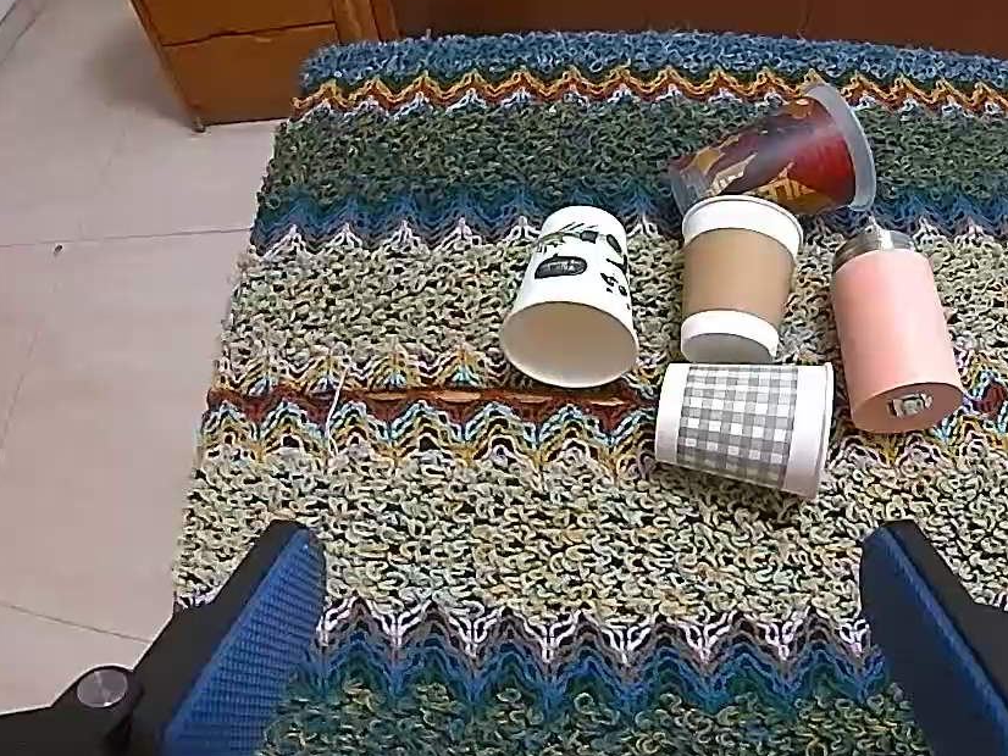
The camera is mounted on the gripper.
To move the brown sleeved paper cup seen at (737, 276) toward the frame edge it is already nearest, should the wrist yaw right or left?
left
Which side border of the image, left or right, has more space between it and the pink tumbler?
left
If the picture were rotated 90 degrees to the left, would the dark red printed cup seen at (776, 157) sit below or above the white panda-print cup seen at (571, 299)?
above
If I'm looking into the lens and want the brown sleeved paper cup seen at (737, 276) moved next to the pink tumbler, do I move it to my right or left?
left
